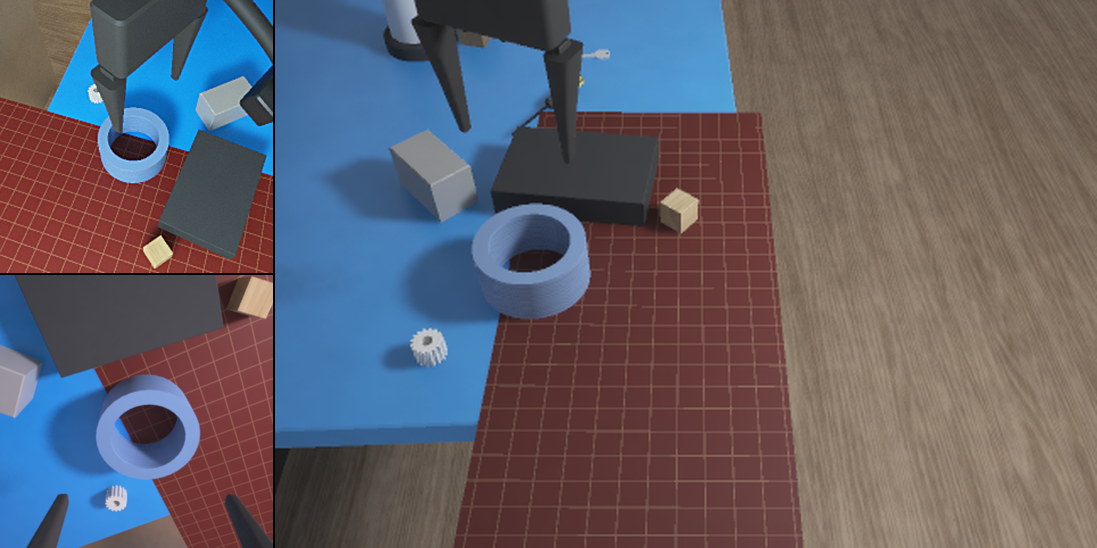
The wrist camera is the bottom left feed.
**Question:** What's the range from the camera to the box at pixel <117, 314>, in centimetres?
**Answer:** Looks like 21.3 centimetres.

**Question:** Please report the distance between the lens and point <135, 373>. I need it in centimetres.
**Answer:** Looks like 27.1 centimetres.

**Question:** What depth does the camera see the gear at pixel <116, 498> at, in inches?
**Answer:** Around 12.7 inches.

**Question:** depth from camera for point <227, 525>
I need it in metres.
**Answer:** It's roughly 0.377 metres from the lens.

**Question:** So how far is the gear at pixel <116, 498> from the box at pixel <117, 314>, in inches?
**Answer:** My estimate is 8.9 inches.

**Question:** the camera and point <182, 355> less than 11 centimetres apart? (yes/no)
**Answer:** No

